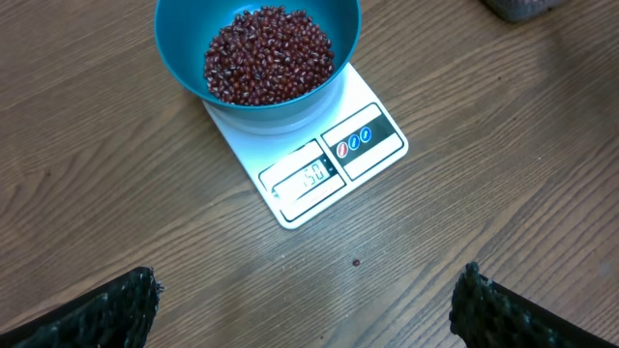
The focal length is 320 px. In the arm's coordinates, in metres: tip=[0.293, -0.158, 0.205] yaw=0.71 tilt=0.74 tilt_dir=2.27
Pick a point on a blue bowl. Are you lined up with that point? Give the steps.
Blue bowl: at (190, 19)
Going straight down, the gripper lands at: (306, 274)
Error right in the image ~ -0.109 m
Error up in the image ~ 0.219 m
Image right, in the arm's axes = (cos(yaw), sin(yaw)) = (cos(0.71), sin(0.71)) = (0.758, 0.652)
Image up, in the arm's axes = (-sin(yaw), cos(yaw)) = (-0.652, 0.758)
Move = error right * image right + error up * image up = -0.109 * (0.758, 0.652) + 0.219 * (-0.652, 0.758) = (-0.225, 0.095) m
Target = tip + move = (0.293, -0.158) + (-0.225, 0.095) = (0.068, -0.063) m
Distance to move = sqrt((-0.225)**2 + 0.095**2) = 0.244 m
Lined up (within 0.02 m)? 0.244 >= 0.02, so no
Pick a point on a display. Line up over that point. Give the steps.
Display: at (306, 179)
Going straight down, the gripper lands at: (306, 274)
Error right in the image ~ -0.002 m
Error up in the image ~ 0.087 m
Image right, in the arm's axes = (cos(yaw), sin(yaw)) = (cos(0.71), sin(0.71)) = (0.758, 0.652)
Image up, in the arm's axes = (-sin(yaw), cos(yaw)) = (-0.652, 0.758)
Move = error right * image right + error up * image up = -0.002 * (0.758, 0.652) + 0.087 * (-0.652, 0.758) = (-0.058, 0.065) m
Target = tip + move = (0.293, -0.158) + (-0.058, 0.065) = (0.235, -0.093) m
Distance to move = sqrt((-0.058)**2 + 0.065**2) = 0.087 m
Lined up to begin with (within 0.02 m)? 0.087 >= 0.02, so no
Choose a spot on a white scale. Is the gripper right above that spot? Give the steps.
White scale: at (310, 159)
Going straight down, the gripper lands at: (306, 274)
Error right in the image ~ 0.003 m
Error up in the image ~ 0.107 m
Image right, in the arm's axes = (cos(yaw), sin(yaw)) = (cos(0.71), sin(0.71)) = (0.758, 0.652)
Image up, in the arm's axes = (-sin(yaw), cos(yaw)) = (-0.652, 0.758)
Move = error right * image right + error up * image up = 0.003 * (0.758, 0.652) + 0.107 * (-0.652, 0.758) = (-0.067, 0.083) m
Target = tip + move = (0.293, -0.158) + (-0.067, 0.083) = (0.226, -0.075) m
Distance to move = sqrt((-0.067)**2 + 0.083**2) = 0.107 m
Lined up (within 0.02 m)? 0.107 >= 0.02, so no
